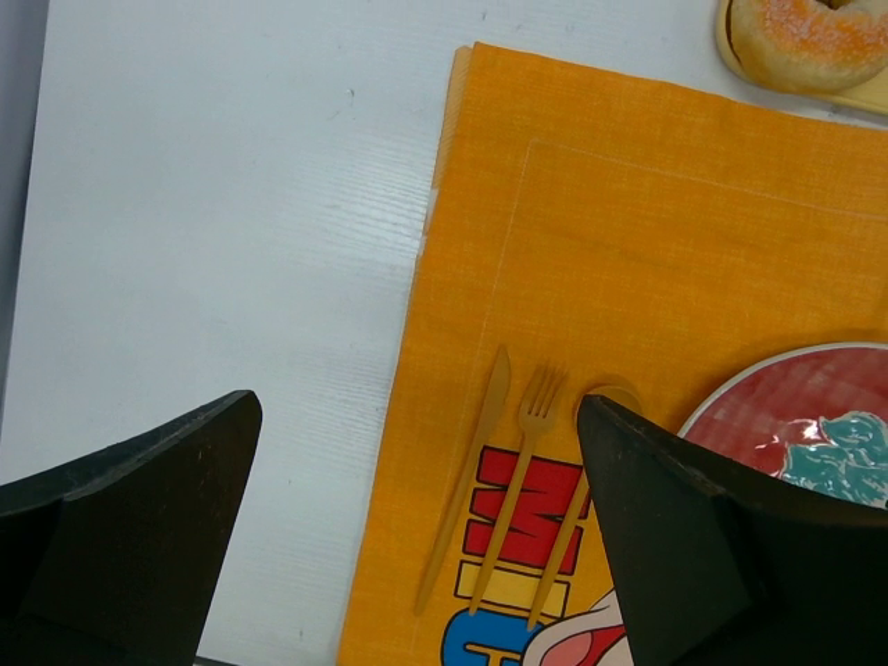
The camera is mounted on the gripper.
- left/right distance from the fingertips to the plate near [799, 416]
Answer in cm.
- right by 22.4 cm
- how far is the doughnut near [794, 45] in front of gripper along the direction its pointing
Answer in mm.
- 208 mm
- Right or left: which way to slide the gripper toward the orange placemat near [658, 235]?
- right
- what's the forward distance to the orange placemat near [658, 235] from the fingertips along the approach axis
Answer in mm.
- 176 mm
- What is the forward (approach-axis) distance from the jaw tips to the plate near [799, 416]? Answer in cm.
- 9.0 cm
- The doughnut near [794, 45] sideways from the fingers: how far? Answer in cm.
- right by 18.5 cm
